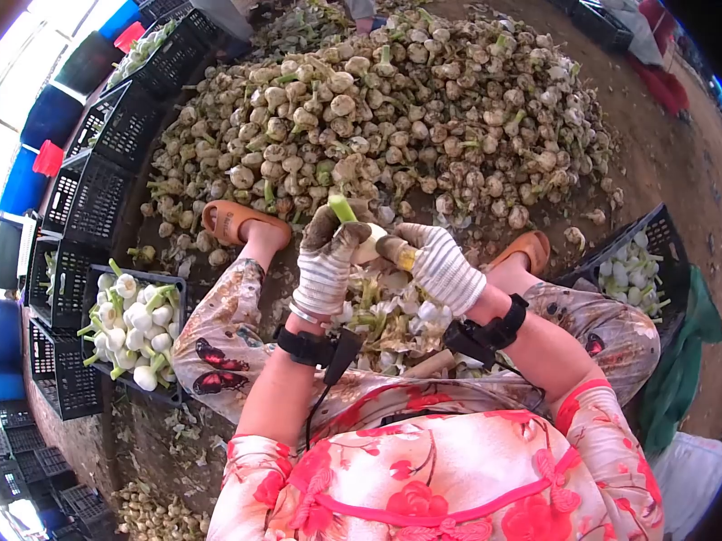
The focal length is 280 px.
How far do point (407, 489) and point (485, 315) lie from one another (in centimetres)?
18.2

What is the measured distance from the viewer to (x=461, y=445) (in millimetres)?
187

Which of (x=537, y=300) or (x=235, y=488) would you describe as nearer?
(x=235, y=488)

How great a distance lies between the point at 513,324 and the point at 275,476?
28.6cm

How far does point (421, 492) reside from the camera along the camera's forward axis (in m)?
0.16

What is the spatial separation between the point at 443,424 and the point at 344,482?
0.344 feet

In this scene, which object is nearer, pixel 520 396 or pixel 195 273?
pixel 520 396

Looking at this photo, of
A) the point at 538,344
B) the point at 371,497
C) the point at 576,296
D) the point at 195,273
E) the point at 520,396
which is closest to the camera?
the point at 371,497

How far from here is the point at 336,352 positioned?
0.32 meters

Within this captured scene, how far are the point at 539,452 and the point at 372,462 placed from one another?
14.2 centimetres

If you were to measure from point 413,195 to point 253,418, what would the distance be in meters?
0.64

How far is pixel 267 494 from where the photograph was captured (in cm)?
18.0

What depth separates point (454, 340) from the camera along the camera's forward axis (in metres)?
0.31

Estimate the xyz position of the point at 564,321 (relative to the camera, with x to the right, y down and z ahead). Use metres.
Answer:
(0.381, 0.088, 0.409)

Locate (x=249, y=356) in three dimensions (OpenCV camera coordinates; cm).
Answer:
(-16.8, 12.9, 38.1)

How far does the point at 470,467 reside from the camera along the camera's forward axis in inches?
6.46

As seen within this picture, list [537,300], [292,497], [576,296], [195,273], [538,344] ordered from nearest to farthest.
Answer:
[292,497] < [538,344] < [576,296] < [537,300] < [195,273]

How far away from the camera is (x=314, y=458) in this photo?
211mm

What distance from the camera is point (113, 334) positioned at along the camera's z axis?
456mm

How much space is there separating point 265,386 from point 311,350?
0.07 meters

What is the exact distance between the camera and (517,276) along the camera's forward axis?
1.766 feet

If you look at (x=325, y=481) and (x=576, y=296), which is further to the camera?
(x=576, y=296)

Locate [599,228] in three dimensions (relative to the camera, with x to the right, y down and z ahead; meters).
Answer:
(0.754, -0.146, 0.625)
